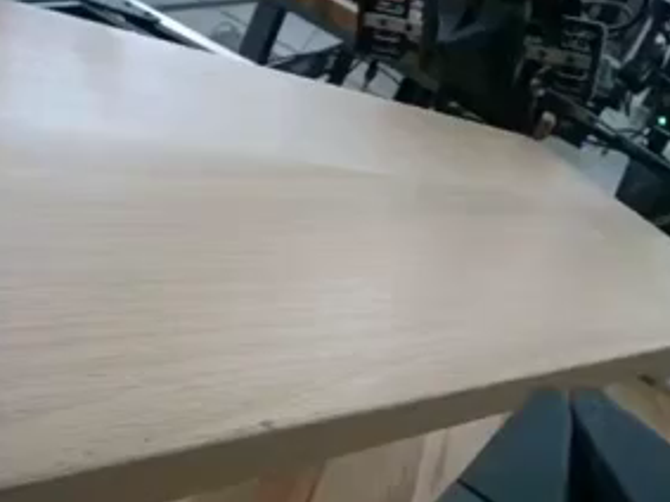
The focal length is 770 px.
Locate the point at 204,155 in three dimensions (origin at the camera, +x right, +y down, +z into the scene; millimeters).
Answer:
(-33, -25, 217)

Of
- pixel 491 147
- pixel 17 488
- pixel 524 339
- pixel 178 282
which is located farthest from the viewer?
pixel 491 147

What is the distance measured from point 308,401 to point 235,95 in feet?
0.503

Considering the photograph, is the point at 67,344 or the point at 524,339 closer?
the point at 67,344

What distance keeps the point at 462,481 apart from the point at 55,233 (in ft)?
0.349

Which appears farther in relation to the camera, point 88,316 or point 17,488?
point 88,316

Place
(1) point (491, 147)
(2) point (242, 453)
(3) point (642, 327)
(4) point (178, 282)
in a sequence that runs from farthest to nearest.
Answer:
(1) point (491, 147)
(3) point (642, 327)
(4) point (178, 282)
(2) point (242, 453)

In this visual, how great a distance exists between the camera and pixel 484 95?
0.509 m

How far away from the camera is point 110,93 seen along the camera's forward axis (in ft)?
0.754

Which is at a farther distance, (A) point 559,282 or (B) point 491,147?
(B) point 491,147

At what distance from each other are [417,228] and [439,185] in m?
0.051

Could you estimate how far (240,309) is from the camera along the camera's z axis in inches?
6.26

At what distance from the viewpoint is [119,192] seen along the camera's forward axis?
0.180 m

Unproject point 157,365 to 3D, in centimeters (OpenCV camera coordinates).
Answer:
(-2.8, 1.9, 13.5)

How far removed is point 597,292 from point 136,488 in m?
0.180

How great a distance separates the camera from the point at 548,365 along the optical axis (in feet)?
0.613

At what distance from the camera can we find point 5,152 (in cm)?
17.5

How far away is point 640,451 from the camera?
7.6 centimetres

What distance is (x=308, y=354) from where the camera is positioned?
154mm

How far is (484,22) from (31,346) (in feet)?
1.453

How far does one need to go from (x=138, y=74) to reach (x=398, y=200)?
86mm

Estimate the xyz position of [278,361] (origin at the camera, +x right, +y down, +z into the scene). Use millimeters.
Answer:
(-10, 21, 149)

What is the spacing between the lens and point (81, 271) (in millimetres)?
148
